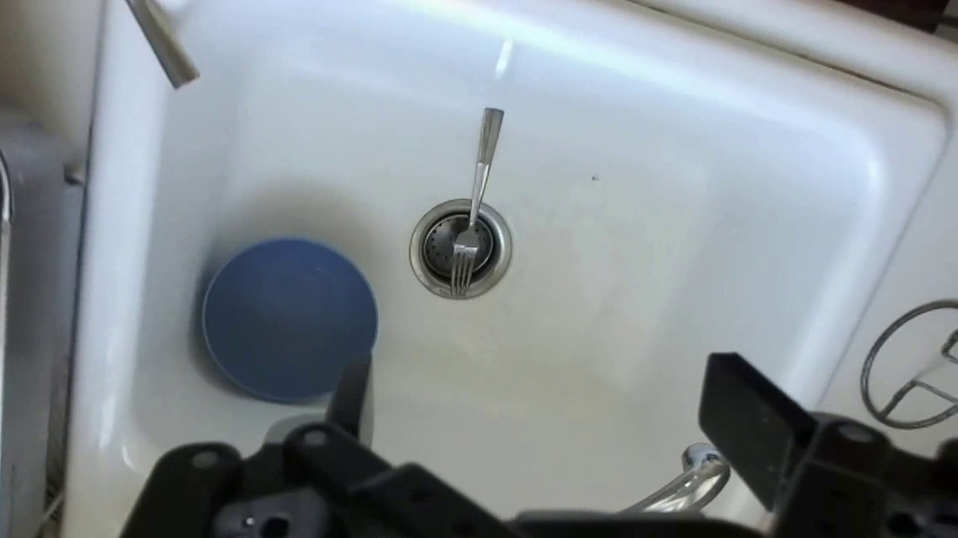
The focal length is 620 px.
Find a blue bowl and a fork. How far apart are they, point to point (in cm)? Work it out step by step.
Blue bowl: pixel (288, 314), depth ≈ 61.8 cm
Fork: pixel (464, 247), depth ≈ 68.4 cm
Gap in the image plane ≈ 19.5 cm
Depth gap = 68.4 - 61.8 = 6.6 cm
Total distance = √(gap in the image plane² + depth gap²) = √(19.5² + 6.6²) = 20.6 cm
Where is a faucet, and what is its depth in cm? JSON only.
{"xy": [690, 492], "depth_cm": 39.2}
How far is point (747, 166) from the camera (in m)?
0.608
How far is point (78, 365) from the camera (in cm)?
45.9
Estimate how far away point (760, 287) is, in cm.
63.2
